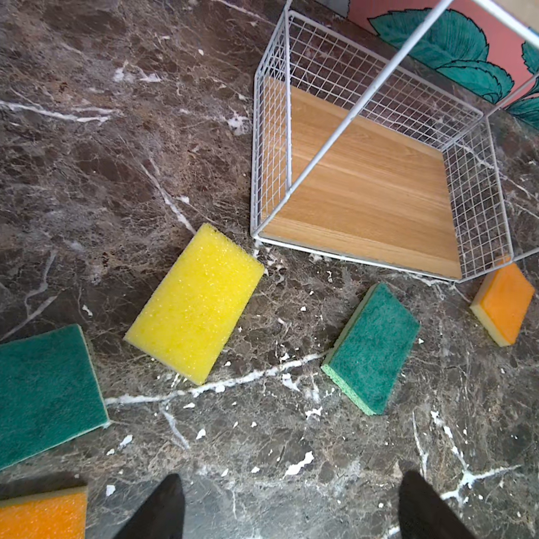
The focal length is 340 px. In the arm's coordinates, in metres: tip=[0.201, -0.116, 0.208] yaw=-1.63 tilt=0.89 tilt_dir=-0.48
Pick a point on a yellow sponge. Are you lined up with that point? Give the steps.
Yellow sponge: at (196, 304)
Spot straight below the gripper: (166, 445)
Gap right in the image ≈ 0.010 m
Gap up in the image ≈ 0.102 m
Image right, in the arm's axes = (cos(yaw), sin(yaw)) = (cos(-1.63), sin(-1.63)) = (-0.059, -0.998)
Image up, in the arm's axes = (-sin(yaw), cos(yaw)) = (0.998, -0.059)
Move = gap right * image right + gap up * image up = 0.010 * (-0.059, -0.998) + 0.102 * (0.998, -0.059) = (0.101, -0.016) m
New position = tip + move = (0.201, -0.116) + (0.101, -0.016) = (0.302, -0.132) m
Length of the move = sqrt(0.101^2 + (-0.016)^2) = 0.102 m
Lined up (within 0.02 m)? 0.102 >= 0.02, so no
